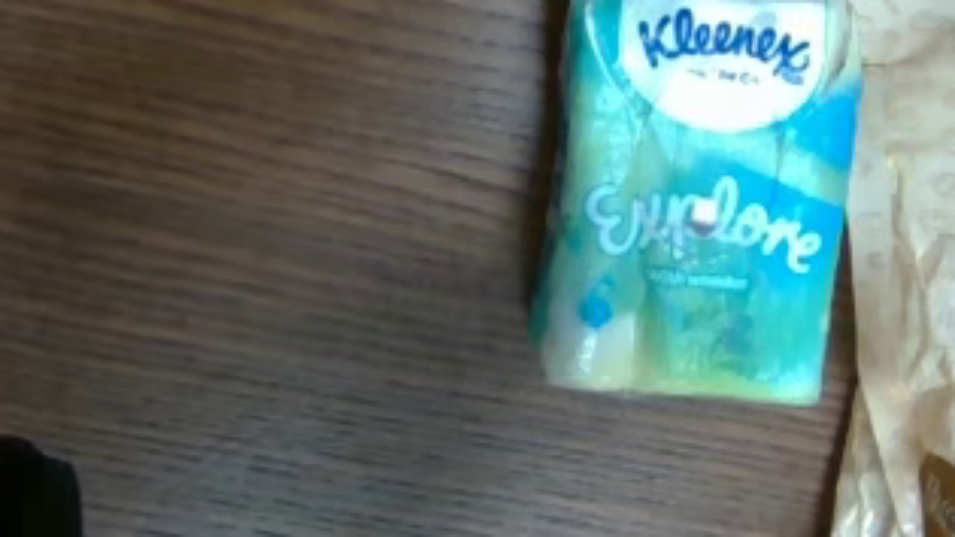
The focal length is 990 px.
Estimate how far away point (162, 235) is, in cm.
19.4
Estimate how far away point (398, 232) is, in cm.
19.8
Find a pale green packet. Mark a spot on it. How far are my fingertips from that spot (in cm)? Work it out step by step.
Where the fingertips would meet: pixel (521, 497), depth ≈ 9.5 cm
Pale green packet: pixel (713, 80), depth ≈ 16.9 cm
Forward = object depth − fingertip depth = 16.9 − 9.5 = 7.4 cm
Right of the fingertips ≈ 3.2 cm
Down from the fingertips ≈ -4.5 cm
Straight-line distance = √(forward² + right² + down²) = √(7.4² + 3.2² + (-4.5)²) = 9.2 cm
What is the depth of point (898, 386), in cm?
18.8
